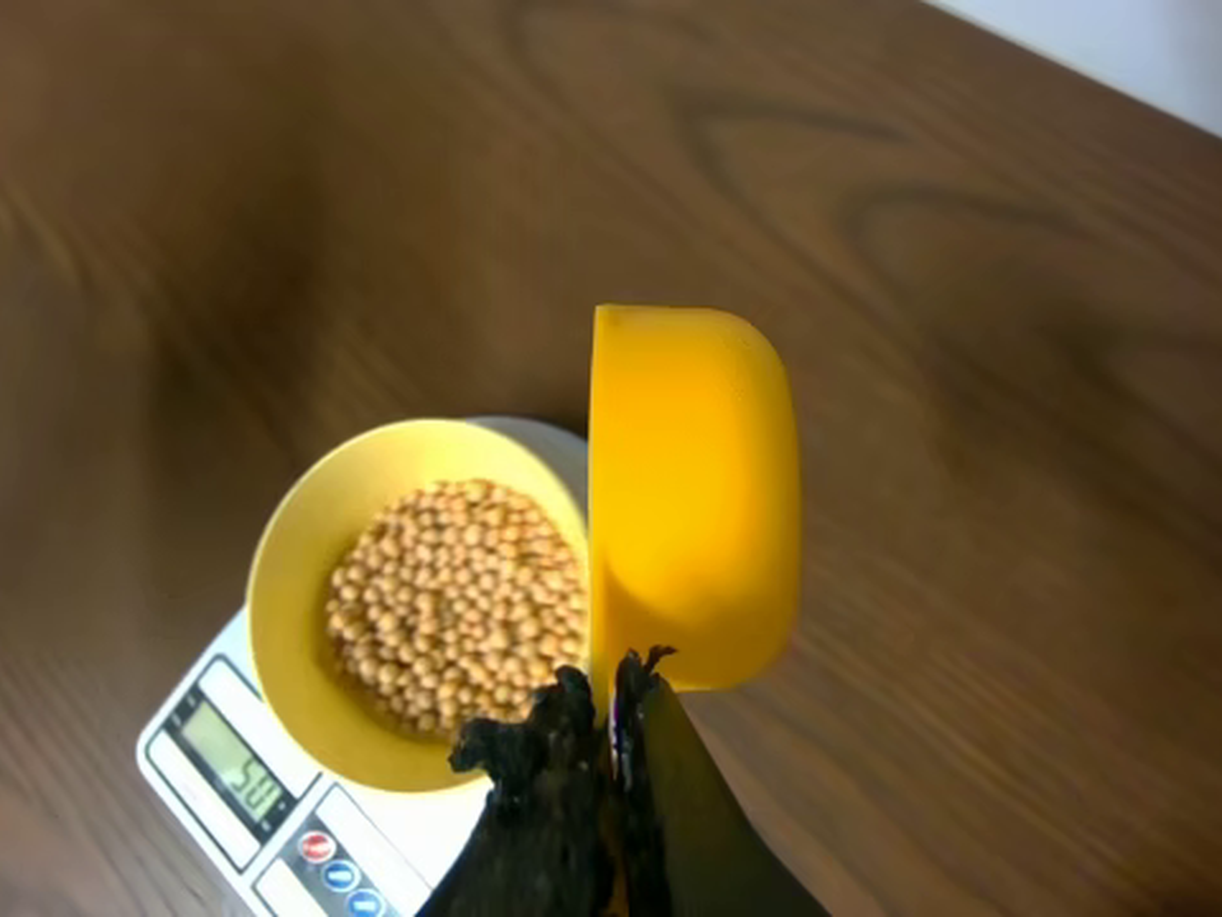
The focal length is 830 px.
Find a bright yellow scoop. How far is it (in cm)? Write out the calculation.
Pixel: (693, 429)
Endpoints: (696, 309), (696, 689)
Size in pixels = 689 - 309 = 380 px
Physical size ≈ 5.7 cm
Distance from the camera = focal length × physical size / size in pixels = 830 × 5.7 / 380 = 12.4 cm
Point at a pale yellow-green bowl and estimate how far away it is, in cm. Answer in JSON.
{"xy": [416, 454], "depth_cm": 29.0}
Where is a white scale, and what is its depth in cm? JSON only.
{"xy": [337, 849], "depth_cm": 31.1}
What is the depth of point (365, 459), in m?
0.286
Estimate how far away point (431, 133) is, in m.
0.407
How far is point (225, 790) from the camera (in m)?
0.327
